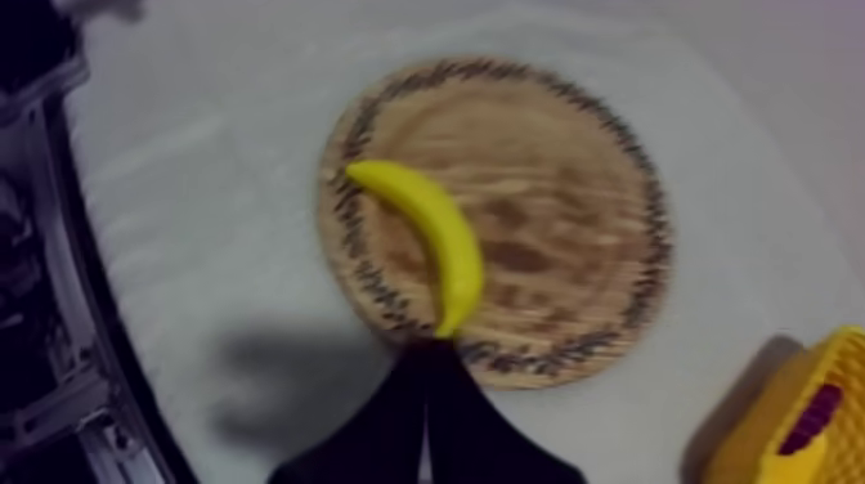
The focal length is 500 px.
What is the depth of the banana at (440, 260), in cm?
36.5
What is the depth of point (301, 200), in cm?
37.1
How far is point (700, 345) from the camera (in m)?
0.391
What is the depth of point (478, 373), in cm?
33.7
